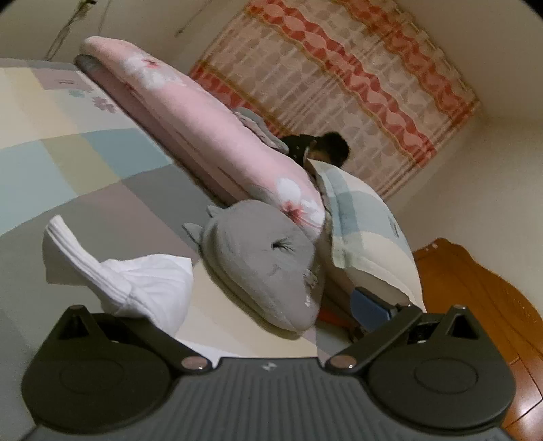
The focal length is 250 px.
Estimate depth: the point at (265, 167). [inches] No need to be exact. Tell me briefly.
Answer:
Looks like 27in.
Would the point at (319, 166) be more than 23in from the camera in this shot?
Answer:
Yes
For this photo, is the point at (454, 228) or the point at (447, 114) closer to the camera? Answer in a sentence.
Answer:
The point at (454, 228) is closer to the camera.
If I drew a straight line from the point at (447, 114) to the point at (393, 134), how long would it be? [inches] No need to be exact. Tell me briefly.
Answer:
Around 27in.
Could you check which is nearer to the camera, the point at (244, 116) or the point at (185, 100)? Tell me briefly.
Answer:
Should be the point at (185, 100).
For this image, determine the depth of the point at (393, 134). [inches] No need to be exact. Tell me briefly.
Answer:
82in or so.
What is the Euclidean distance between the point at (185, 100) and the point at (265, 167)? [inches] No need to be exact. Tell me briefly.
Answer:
Close to 13in.
